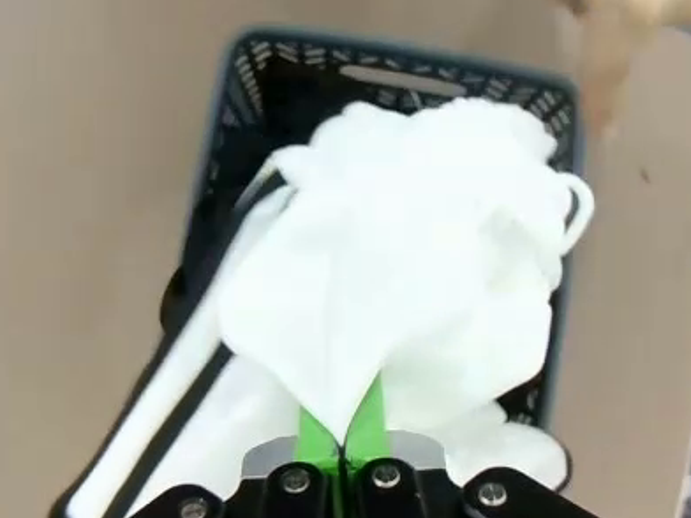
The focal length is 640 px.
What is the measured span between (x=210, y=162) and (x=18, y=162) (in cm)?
23.0

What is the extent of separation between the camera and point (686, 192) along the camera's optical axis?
48.3cm

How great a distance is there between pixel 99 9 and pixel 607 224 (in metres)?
0.457

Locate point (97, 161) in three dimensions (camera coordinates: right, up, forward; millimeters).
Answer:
(-197, 76, 480)

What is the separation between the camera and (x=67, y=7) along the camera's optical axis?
1.608 ft

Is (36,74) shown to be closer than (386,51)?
No

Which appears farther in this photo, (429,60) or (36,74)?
(36,74)

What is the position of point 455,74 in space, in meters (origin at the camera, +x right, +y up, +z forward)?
(0.067, 0.113, 0.377)

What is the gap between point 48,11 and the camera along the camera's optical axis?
0.490m

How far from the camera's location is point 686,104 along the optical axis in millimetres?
490

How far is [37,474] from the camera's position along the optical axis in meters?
0.461

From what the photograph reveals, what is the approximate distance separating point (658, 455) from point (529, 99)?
0.310 metres

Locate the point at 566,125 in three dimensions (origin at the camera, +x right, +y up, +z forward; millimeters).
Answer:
(136, 82, 374)

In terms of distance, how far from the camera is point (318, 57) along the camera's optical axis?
0.388m

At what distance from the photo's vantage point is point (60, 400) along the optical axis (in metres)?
0.466

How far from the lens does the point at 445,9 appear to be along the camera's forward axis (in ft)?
1.616

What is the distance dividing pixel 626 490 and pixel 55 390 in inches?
18.30

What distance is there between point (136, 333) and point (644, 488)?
0.425m

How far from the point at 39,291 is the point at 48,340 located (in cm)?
4.0

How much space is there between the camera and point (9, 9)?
49.0cm
